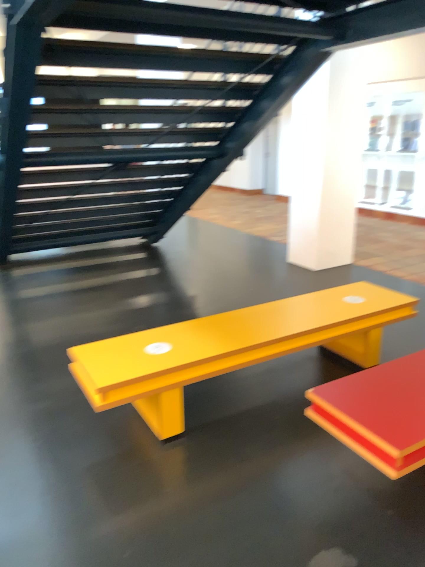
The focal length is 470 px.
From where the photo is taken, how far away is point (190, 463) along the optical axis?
2332mm

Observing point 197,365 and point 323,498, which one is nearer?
point 323,498

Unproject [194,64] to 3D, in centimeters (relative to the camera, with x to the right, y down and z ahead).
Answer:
(-13, -159, 350)

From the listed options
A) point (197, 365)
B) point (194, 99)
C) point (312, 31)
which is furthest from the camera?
point (194, 99)

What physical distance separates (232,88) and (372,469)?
9.99ft

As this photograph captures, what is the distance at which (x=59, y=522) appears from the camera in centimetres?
198

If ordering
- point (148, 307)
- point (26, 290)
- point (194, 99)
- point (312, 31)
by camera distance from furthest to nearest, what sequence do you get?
point (26, 290), point (148, 307), point (194, 99), point (312, 31)

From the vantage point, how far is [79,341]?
368cm

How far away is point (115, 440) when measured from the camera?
8.20ft

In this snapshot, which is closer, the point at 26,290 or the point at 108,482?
the point at 108,482

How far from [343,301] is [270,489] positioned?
1.53 m

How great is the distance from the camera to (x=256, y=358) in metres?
2.59

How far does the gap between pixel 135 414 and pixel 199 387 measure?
42 centimetres

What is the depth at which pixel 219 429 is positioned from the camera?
8.52ft

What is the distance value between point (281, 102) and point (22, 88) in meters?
2.00

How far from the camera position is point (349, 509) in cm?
202

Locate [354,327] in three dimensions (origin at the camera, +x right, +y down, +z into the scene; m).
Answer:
(0.91, 0.32, 2.99)

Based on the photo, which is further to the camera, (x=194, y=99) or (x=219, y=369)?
(x=194, y=99)

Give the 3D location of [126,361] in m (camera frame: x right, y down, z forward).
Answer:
(-0.44, 0.43, 2.41)

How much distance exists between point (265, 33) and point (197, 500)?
2722 mm

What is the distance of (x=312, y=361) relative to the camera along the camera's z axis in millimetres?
3348

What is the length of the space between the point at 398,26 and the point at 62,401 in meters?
3.07

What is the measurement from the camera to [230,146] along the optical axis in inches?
184
